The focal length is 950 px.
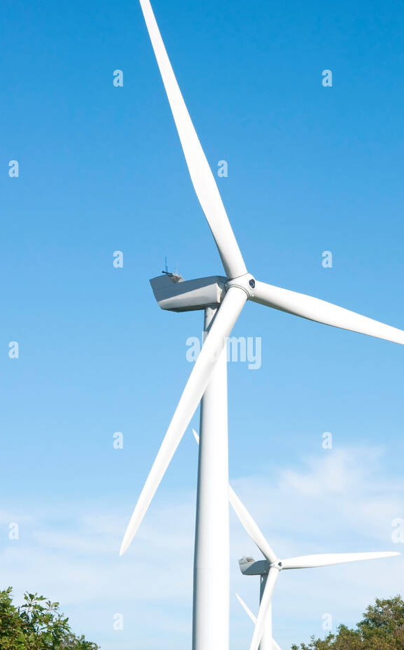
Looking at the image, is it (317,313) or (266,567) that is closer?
(317,313)

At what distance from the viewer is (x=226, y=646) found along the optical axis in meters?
46.7

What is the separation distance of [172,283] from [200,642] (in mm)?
18200

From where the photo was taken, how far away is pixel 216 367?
155 feet

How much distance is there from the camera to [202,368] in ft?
119

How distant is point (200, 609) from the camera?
45.9 meters

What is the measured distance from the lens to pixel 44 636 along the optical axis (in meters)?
19.4

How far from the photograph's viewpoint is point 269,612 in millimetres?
65490

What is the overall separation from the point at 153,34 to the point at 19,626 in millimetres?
25839

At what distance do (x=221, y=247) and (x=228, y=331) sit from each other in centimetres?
399

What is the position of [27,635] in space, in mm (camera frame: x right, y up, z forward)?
(-3576, -6355, 19220)

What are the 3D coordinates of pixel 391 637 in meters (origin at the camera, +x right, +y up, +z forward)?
(7.72, -12.69, 37.88)

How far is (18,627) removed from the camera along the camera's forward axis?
19204 millimetres

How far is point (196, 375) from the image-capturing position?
36.0 m

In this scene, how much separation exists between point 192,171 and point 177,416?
11.5m

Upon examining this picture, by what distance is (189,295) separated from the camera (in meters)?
47.9

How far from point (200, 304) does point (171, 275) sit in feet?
11.3

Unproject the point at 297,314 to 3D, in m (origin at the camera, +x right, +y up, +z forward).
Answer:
(4.40, 0.48, 43.68)

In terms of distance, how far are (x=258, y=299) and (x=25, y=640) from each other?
1043 inches
